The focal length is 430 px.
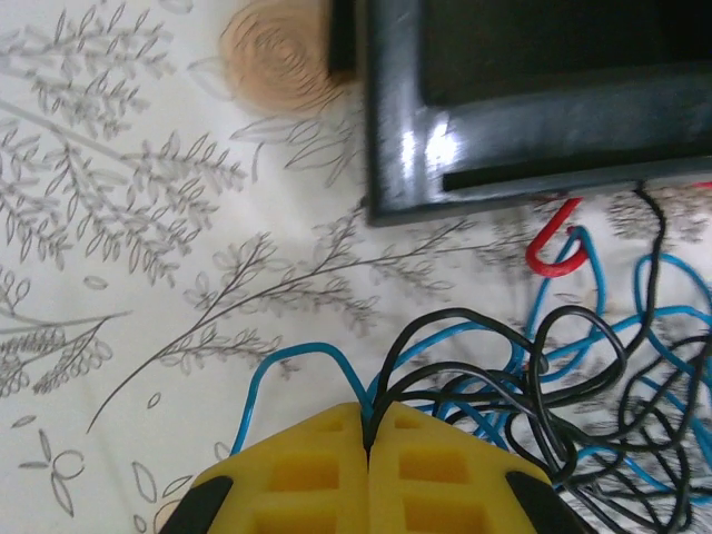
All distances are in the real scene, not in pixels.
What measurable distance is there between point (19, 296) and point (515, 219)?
0.441ft

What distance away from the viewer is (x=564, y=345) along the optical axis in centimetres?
12.1

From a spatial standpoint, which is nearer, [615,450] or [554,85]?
[554,85]

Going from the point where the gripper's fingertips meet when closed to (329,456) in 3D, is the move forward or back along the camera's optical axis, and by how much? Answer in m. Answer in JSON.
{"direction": "back", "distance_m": 0.023}

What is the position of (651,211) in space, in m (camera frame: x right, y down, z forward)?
(0.090, -0.017, 0.132)

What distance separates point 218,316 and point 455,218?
71mm

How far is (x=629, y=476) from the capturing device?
0.116 meters

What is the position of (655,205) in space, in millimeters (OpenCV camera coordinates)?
(91, -19, 132)

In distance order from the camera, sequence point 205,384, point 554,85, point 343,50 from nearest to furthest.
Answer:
point 554,85
point 205,384
point 343,50

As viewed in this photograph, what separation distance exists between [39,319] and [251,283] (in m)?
0.053

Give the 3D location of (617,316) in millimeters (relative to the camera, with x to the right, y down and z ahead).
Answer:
(75, 14, 125)

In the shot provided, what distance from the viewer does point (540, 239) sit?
12.4 centimetres

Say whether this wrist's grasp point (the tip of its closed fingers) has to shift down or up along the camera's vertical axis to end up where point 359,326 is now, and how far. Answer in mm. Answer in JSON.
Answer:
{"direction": "up", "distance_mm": 19}

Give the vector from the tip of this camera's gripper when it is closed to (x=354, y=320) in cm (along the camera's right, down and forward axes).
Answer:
(-0.3, -2.0, 2.3)

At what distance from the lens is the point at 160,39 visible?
0.407 feet

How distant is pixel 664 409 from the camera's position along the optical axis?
121 millimetres

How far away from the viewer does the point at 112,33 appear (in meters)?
0.123

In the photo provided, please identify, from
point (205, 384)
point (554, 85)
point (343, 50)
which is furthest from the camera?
point (343, 50)

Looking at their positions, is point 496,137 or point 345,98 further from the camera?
point 345,98

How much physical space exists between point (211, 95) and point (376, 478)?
0.110 metres

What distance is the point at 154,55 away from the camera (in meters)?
0.123

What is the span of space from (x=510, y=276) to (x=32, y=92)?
14.2cm

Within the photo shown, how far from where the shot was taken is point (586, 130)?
3.59 inches

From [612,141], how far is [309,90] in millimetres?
81

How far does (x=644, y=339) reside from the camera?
12.4 centimetres

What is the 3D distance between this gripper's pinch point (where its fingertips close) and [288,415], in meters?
0.026
